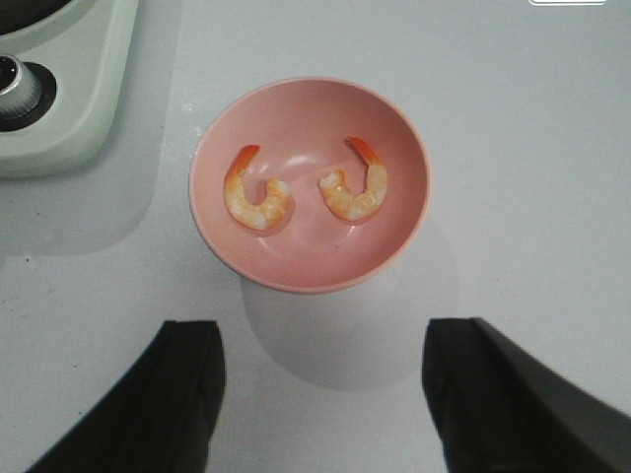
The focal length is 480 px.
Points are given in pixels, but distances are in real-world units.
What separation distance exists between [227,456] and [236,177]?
0.163 meters

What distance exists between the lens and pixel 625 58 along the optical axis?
0.370 meters

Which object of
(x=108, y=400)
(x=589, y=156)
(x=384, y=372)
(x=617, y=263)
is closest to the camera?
(x=108, y=400)

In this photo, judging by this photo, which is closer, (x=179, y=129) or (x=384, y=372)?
(x=384, y=372)

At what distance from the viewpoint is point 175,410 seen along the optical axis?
0.082 meters

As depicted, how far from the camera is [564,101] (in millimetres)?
357

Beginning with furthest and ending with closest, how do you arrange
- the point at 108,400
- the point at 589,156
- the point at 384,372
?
the point at 589,156, the point at 384,372, the point at 108,400

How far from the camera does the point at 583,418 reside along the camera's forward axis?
7.4 cm

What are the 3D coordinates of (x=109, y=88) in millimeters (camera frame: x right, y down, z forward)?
(-129, -87, 311)

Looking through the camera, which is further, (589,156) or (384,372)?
(589,156)

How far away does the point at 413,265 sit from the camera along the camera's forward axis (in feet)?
1.025

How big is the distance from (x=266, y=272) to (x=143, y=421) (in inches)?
7.70

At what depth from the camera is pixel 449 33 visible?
386 mm

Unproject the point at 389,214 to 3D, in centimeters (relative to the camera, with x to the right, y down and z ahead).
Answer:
(4.8, -0.7, 30.2)

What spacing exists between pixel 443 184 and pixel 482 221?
36 millimetres

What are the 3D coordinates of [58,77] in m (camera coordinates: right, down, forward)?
(-0.158, -0.092, 0.305)

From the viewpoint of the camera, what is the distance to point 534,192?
0.329 metres

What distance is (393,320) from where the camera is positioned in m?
0.299

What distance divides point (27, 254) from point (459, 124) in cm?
31.0

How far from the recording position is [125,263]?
0.319 m

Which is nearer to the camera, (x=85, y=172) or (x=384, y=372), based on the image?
(x=384, y=372)

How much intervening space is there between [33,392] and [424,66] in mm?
344
